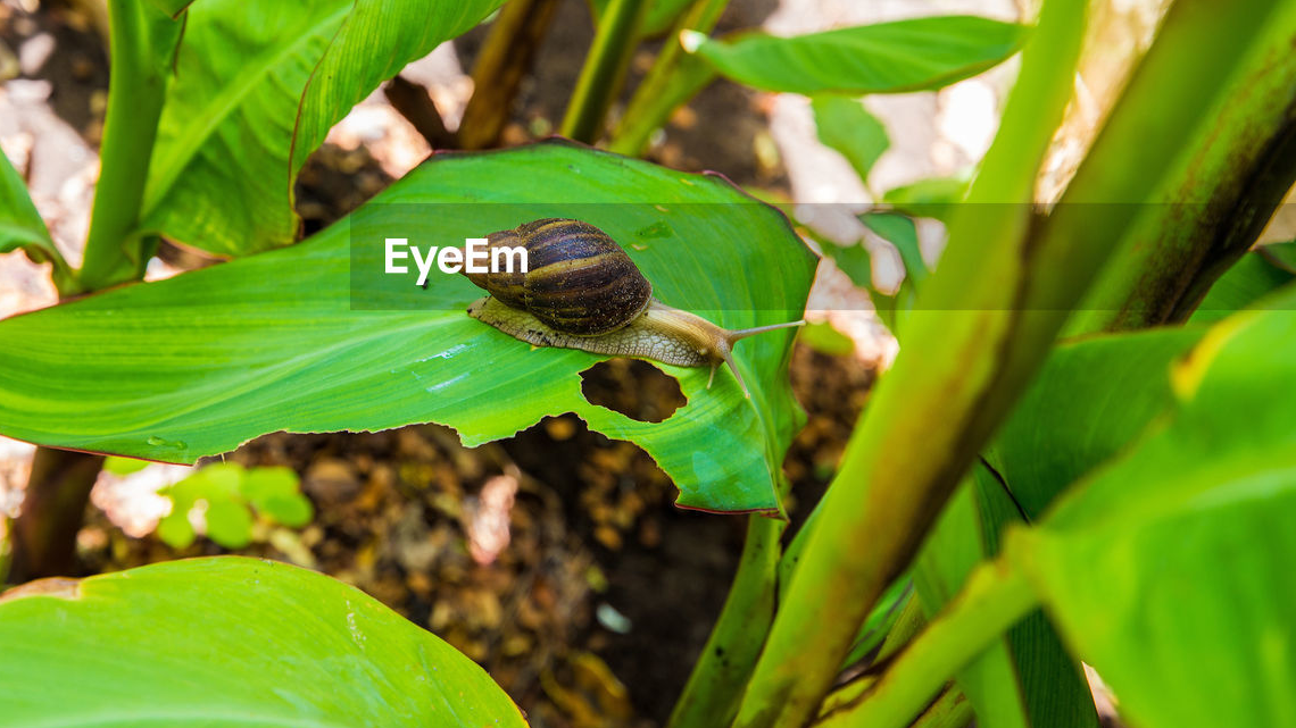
Nearer to camera: the point at x=1020, y=282, or the green leaf at x=405, y=332?
A. the green leaf at x=405, y=332
B. the point at x=1020, y=282
Answer: B
Tell me the distance from the viewpoint to the green plant stem at x=125, y=123.
A. 0.64 m
B. 0.30 m
Answer: B
Quick one: the point at x=1181, y=265 or the point at x=217, y=503, which is farther out from the camera?
A. the point at x=1181, y=265
B. the point at x=217, y=503
Answer: B
Is the point at x=267, y=42 nearer the camera than the spiral shell at x=568, y=277, or is it the reverse?
A. the spiral shell at x=568, y=277
B. the point at x=267, y=42
Answer: A
Between the green plant stem at x=125, y=123 and the green leaf at x=405, y=332, how far is it?
A. 0.21 m
B. 0.10 m
Answer: B
How long would a straight line from the spiral shell at x=568, y=277 to the point at x=1020, y=282 be?
A. 0.29 m
B. 0.14 m
Answer: B
Please determine how far apart the point at x=267, y=42 and the point at x=217, y=503 are.
A. 0.05 m
B. 0.34 m
C. 0.19 m
D. 0.10 m
Answer: C
